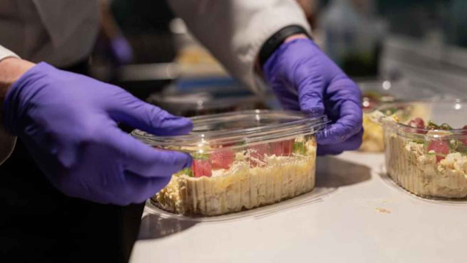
Q: I'd like the distance from the camera to the purple latex glove @ (92, 135). I need it in millimeters. Roughly is fine. Just the number.
A: 534
Q: What width must the gripper clear to close on the purple latex glove @ (92, 135), in millimeters? Roughly is fine. Just the number.
A: 93
Q: What's your best estimate of how long the transparent plastic lid @ (239, 129) is, in millimeters? Roughly is fine. Just the number.
A: 173
Q: Could you tell me how long the clear plastic container @ (241, 161) is in the real world, in millimeters? Roughly is fine. Just the number.
A: 161
